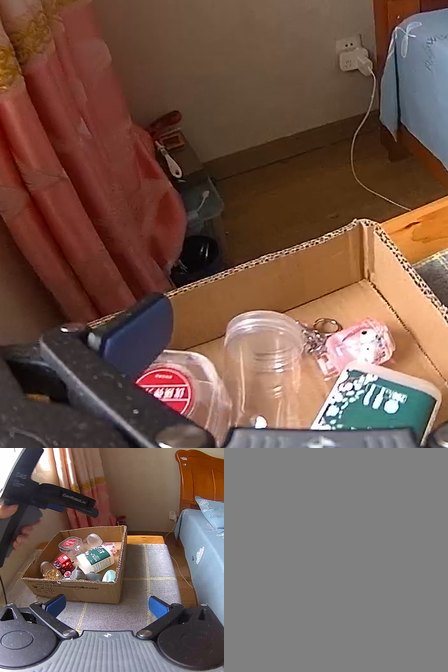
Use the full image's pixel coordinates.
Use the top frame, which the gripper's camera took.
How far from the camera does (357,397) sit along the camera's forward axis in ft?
0.81

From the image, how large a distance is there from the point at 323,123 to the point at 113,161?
0.79m

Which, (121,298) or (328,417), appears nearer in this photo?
(328,417)

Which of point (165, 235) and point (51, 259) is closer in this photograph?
point (51, 259)

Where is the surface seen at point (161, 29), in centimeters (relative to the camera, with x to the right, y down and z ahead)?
(-17.7, -49.5, 115.3)

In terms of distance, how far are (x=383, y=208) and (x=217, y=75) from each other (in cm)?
57.9

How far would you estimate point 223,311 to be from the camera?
0.34 metres

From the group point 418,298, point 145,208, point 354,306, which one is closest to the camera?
point 418,298

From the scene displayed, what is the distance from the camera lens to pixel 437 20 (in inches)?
39.57

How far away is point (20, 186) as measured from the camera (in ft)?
1.94

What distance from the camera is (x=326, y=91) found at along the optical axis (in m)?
1.37

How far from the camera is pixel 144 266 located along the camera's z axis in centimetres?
84.3

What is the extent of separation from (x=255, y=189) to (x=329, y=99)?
36.1 centimetres

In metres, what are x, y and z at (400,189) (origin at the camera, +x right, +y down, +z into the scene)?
(0.479, -0.093, 1.228)

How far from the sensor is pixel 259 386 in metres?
0.31

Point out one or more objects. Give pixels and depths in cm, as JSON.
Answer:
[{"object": "pink keychain", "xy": [358, 342], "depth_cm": 29.4}]

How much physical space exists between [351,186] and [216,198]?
0.41 m

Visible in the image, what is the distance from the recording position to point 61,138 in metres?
0.65
